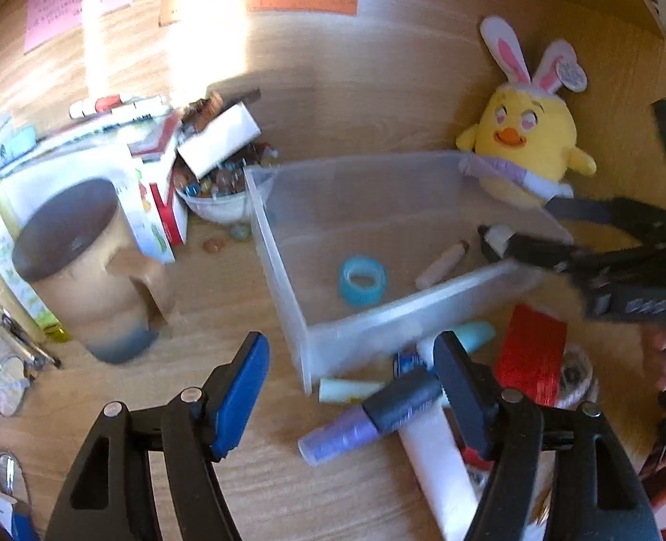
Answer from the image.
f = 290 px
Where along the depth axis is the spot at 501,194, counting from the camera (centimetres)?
I'd say 27.4 cm.
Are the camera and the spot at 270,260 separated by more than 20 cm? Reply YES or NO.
NO
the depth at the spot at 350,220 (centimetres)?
I'd say 30.2 cm.
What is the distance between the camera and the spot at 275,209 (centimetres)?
I'd say 26.2 cm.
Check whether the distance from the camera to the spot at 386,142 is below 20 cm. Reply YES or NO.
NO
